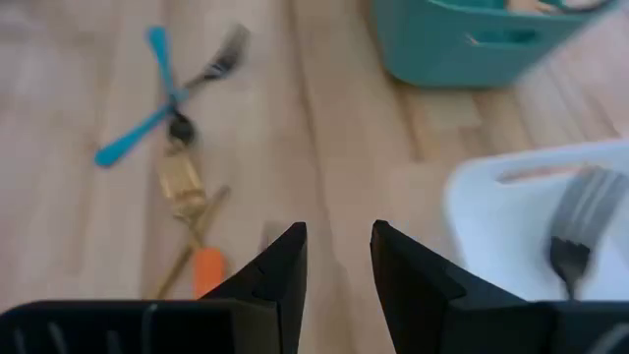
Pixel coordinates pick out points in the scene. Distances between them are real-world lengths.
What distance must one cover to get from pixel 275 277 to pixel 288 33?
11.49 inches

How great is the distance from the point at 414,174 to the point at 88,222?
0.25 m

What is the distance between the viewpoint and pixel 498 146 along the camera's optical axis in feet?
0.81

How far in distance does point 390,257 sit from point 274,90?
22.5 centimetres

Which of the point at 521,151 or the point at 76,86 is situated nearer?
the point at 521,151

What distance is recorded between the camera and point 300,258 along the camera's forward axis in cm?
8.2

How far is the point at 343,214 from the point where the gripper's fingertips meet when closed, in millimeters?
124

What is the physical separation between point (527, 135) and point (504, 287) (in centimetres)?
12.3

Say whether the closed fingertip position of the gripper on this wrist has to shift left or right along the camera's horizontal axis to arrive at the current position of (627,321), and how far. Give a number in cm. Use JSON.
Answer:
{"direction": "right", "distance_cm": 2.5}

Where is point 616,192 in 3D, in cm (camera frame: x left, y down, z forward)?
(-17.1, 0.8, 17.7)

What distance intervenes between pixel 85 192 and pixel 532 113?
36.6 centimetres

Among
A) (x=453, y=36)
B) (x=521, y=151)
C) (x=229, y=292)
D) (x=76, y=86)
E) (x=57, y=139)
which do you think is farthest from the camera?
(x=76, y=86)

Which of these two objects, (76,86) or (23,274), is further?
(76,86)

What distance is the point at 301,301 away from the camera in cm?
8.8

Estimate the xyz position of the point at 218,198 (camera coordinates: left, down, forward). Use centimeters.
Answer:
(7.1, 1.5, 24.3)

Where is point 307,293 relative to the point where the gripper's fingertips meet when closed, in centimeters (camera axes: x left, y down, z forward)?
(1.3, 5.8, 10.3)

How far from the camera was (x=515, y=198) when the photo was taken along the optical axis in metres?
0.20

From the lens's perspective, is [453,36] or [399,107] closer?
[453,36]

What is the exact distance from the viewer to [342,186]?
24.1cm

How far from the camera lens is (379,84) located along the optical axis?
10.96 inches

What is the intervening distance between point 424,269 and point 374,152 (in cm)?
18.6

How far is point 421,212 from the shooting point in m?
0.23

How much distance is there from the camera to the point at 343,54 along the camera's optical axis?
0.967ft

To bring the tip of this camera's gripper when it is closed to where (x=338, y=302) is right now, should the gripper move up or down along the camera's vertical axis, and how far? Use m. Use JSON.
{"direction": "down", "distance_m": 0.063}

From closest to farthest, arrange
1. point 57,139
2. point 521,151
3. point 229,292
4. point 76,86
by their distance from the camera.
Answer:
point 229,292
point 521,151
point 57,139
point 76,86

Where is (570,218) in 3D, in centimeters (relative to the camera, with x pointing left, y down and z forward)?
(-15.3, 2.4, 18.7)

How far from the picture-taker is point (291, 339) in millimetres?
74
